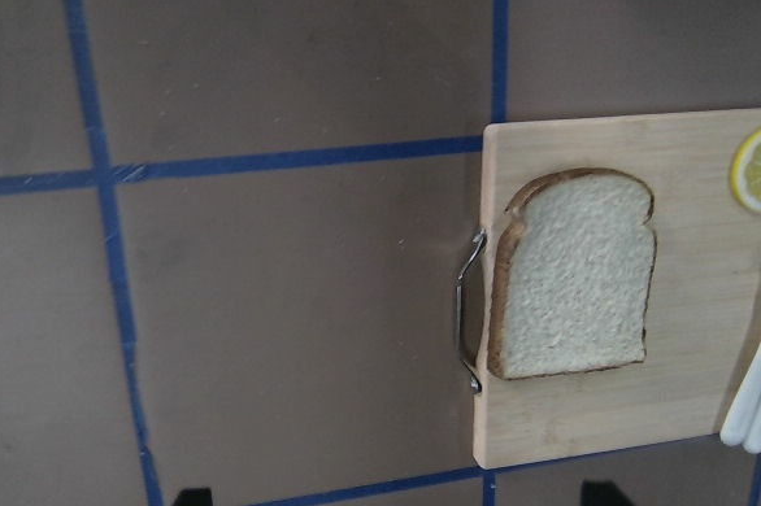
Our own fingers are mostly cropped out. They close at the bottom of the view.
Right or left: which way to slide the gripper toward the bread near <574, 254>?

right

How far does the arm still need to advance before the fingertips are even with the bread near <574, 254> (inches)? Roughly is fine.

9

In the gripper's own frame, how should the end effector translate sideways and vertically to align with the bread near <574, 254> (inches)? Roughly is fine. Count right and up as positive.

5, 2

